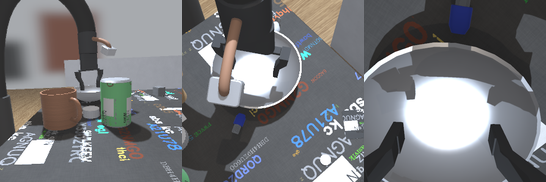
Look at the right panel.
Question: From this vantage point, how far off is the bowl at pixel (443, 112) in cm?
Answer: That's 20.0 cm.

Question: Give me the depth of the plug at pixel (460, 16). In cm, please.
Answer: Roughly 15.1 cm from the viewpoint.

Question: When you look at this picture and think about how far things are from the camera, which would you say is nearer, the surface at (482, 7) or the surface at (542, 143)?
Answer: The surface at (482, 7) sits closer.

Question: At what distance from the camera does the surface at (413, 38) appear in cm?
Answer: Estimated at 17.0 cm.

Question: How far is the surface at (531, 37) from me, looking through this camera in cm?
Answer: Roughly 17.0 cm from the viewpoint.

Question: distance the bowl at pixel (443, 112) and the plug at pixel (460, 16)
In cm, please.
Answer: Just about 9.8 cm.

